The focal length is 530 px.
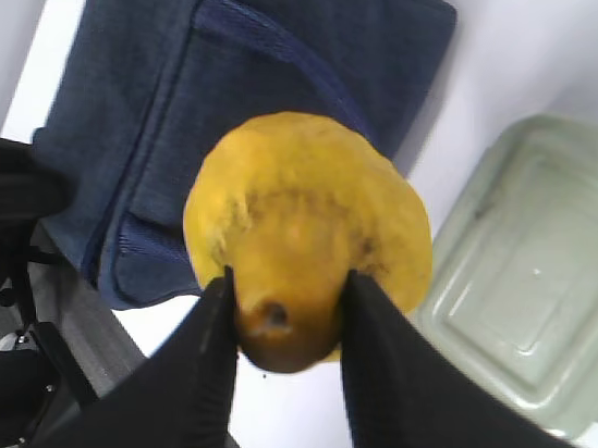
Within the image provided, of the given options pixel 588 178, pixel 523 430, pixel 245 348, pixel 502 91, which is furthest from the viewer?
pixel 502 91

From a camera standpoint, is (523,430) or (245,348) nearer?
(523,430)

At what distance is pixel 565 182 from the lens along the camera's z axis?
250mm

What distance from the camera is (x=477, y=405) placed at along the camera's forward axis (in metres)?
0.073

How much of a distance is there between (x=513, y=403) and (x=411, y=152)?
17.5 centimetres

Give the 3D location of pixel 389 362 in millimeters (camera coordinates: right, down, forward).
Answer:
(14, 21, 84)

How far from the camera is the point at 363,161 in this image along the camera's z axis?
0.440 feet

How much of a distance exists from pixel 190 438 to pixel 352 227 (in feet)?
0.219

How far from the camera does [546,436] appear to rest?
0.215 ft

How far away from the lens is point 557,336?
0.251 meters

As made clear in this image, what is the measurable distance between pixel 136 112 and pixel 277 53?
7.4cm

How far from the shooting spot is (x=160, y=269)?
0.945ft

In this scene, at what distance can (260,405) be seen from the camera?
44.4 centimetres

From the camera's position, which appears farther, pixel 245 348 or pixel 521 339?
pixel 521 339

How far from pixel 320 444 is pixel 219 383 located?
34.2 centimetres

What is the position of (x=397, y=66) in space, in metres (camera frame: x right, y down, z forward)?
(0.054, -0.088, 0.294)

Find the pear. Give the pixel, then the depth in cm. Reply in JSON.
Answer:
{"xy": [310, 209], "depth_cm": 12.0}

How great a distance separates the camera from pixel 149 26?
0.251m
